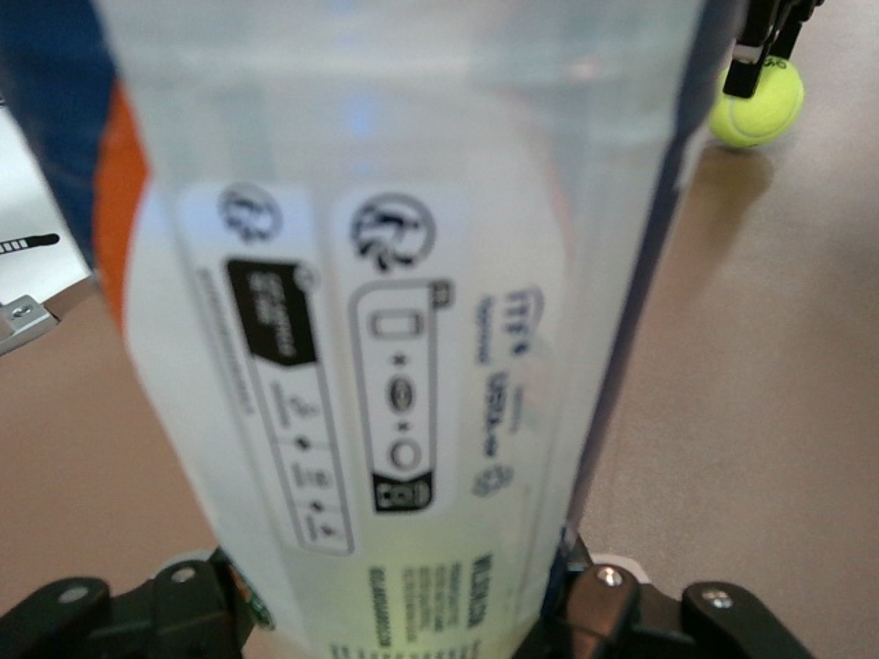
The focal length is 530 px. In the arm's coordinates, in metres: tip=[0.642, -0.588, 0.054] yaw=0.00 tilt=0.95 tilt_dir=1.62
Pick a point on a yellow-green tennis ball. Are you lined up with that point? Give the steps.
Yellow-green tennis ball: at (743, 122)
Where the gripper would land if lowered straight down: (430, 610)
Offset right in the picture ≈ 0.247 m
Offset up in the picture ≈ 0.328 m
Picture right, in the arm's axes = (cos(yaw), sin(yaw)) = (cos(0.00), sin(0.00)) = (1.000, 0.000)
Picture up, in the arm's axes = (-sin(yaw), cos(yaw)) = (0.000, 1.000)
Move = offset right × picture right + offset up × picture up = 0.247 × (1.000, 0.000) + 0.328 × (0.000, 1.000) = (0.247, 0.328) m
Goal = tip + move = (0.642, -0.588) + (0.247, 0.328) = (0.889, -0.260) m
Length of the move = √(0.247² + 0.328²) = 0.411 m
Lined up (within 0.02 m)? 0.411 ≥ 0.02, so no
